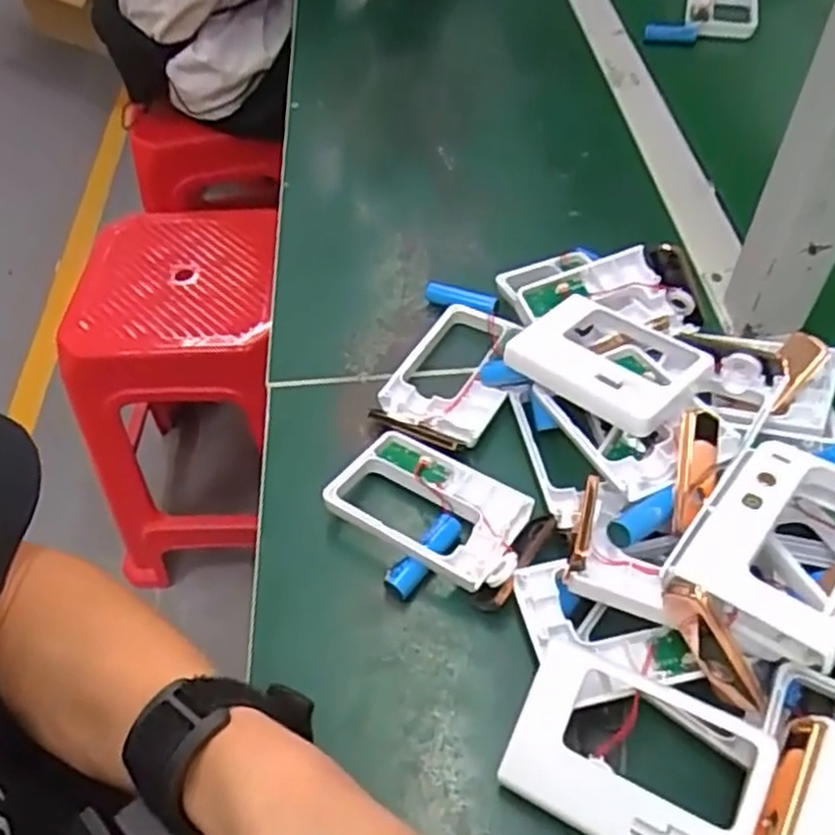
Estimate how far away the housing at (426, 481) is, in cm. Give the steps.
Endpoints: (334, 478), (515, 571)
Actual size ~ 10.9 cm
Apparent size = sqrt((515 - 334)**2 + (571 - 478)**2) = 203 px
Focal length ~ 760 px
Depth = focal length * actual size / apparent size = 760 * 10.9 / 203 = 40.8 cm
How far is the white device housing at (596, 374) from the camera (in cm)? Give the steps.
Endpoints: (532, 322), (685, 406)
Actual size ~ 9.5 cm
Apparent size = sqrt((685 - 532)**2 + (406 - 322)**2) = 175 px
Depth = focal length * actual size / apparent size = 760 * 9.5 / 175 = 41.3 cm
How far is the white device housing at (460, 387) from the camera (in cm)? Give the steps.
Endpoints: (495, 315), (415, 436)
Actual size ~ 9.0 cm
Apparent size = sqrt((495 - 415)**2 + (436 - 315)**2) = 145 px
Depth = focal length * actual size / apparent size = 760 * 9.0 / 145 = 47.2 cm
